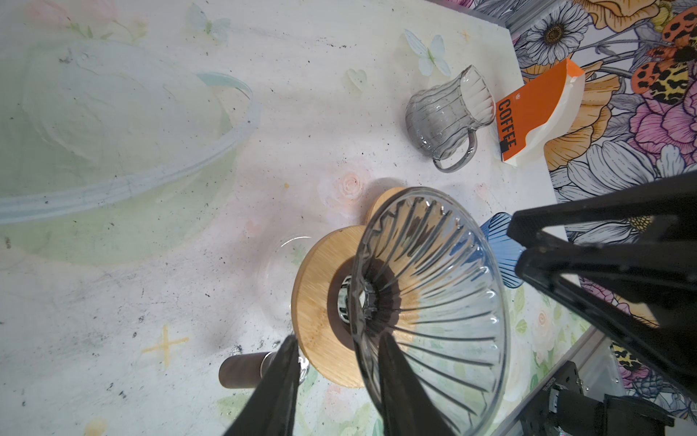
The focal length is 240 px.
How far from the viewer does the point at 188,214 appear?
236mm

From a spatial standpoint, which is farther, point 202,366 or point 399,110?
point 399,110

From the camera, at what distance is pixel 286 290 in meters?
0.266

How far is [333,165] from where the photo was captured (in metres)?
0.320

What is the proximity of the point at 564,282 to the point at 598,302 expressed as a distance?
1.4 centimetres

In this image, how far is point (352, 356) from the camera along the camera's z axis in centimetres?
15.9

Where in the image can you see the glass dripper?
(433, 286)

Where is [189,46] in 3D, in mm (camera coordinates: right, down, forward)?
(-161, -164, 263)

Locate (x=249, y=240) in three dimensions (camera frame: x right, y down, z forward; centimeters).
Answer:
(-9.5, 3.0, 25.8)

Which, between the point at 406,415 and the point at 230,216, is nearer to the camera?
the point at 406,415

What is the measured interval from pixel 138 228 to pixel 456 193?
1.432 ft

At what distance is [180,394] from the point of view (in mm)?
212

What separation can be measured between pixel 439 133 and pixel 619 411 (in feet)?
1.529

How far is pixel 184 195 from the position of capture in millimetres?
238

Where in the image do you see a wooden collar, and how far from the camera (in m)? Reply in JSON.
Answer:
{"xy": [320, 294], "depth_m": 0.156}

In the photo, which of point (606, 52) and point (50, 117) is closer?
point (50, 117)

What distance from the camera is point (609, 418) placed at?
0.367 meters

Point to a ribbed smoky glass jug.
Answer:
(448, 116)

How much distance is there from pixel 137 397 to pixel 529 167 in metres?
0.733

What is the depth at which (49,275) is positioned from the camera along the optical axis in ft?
0.617
